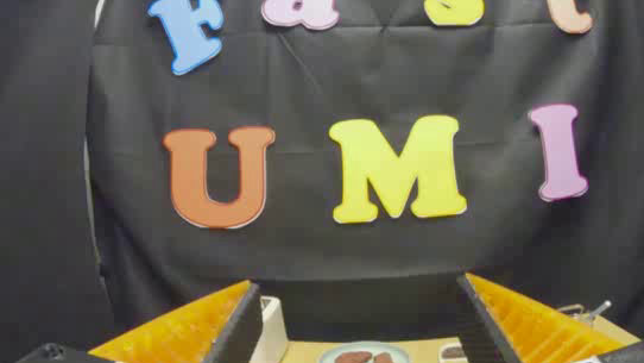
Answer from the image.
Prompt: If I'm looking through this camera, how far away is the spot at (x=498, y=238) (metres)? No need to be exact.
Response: About 0.94m.

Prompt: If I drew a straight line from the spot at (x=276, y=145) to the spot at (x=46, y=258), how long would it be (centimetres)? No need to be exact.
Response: 74cm

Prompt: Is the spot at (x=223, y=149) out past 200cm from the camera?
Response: No

